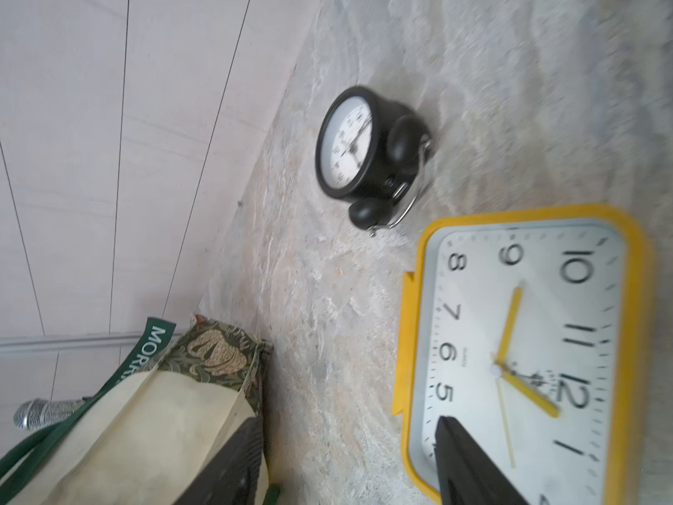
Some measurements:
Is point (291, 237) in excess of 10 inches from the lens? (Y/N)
Y
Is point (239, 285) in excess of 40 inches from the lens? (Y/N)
N
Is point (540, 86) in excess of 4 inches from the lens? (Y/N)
Y
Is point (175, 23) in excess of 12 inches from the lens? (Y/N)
Y
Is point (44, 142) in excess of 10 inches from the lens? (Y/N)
Y
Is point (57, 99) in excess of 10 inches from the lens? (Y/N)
Y
